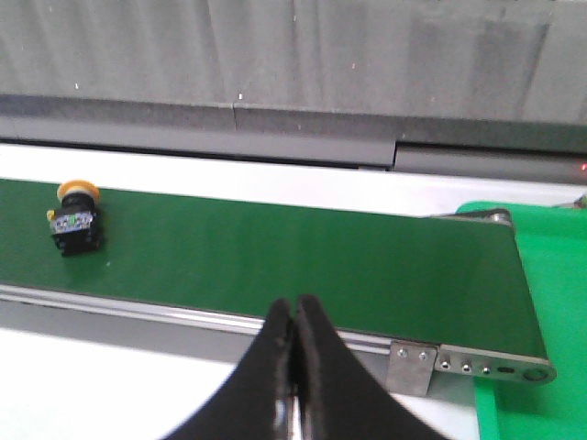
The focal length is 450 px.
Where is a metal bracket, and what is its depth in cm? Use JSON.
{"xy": [413, 359], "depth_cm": 34.9}
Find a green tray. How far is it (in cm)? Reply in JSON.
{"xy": [516, 412], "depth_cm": 36.5}
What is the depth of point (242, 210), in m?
0.471
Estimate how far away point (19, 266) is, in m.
0.413
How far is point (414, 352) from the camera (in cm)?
34.4
